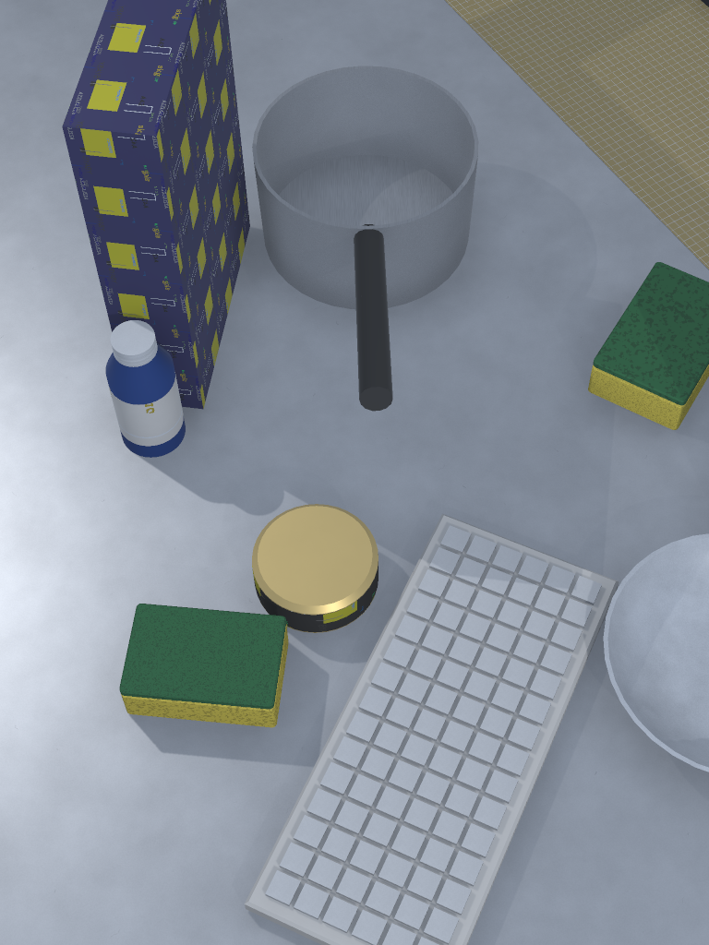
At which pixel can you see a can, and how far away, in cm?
(316,568), 99.1 cm

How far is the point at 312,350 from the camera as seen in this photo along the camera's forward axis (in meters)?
1.134

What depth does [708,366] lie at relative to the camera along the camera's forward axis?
3.564 feet

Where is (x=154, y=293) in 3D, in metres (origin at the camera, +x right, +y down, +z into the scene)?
(-0.134, -0.120, 0.998)

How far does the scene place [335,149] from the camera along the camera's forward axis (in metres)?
1.229

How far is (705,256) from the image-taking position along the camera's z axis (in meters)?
2.085

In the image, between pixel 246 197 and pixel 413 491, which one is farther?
pixel 246 197

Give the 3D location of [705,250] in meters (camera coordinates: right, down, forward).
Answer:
(0.492, -0.311, 2.090)

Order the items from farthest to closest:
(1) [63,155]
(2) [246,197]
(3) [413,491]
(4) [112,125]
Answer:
(1) [63,155] > (2) [246,197] > (3) [413,491] > (4) [112,125]

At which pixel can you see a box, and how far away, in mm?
(163, 174), 901 mm

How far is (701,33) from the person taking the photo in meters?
2.332

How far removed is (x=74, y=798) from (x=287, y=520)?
229mm

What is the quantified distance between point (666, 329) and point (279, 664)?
0.384 meters

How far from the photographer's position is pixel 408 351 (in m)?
1.133

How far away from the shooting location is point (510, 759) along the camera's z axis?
93.5 centimetres

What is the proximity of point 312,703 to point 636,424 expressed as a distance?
1.055 ft

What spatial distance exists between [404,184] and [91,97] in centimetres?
38.6

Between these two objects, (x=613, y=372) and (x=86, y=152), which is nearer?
(x=86, y=152)

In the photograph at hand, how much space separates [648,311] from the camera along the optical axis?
110.2cm
